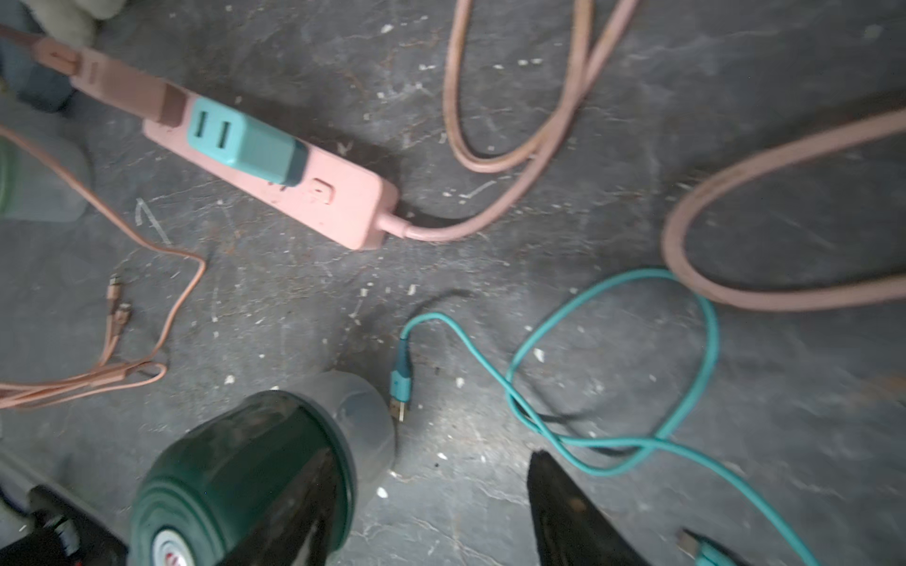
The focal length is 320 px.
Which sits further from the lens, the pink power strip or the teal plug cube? pink power strip
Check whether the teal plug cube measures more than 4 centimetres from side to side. No.
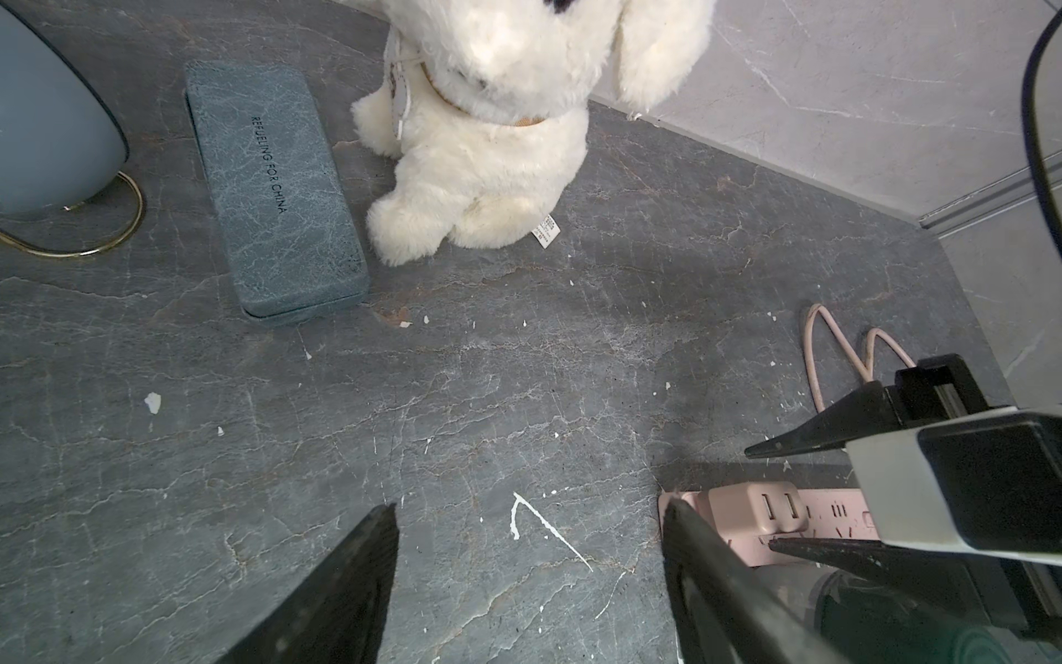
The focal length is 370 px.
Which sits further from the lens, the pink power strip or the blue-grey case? pink power strip
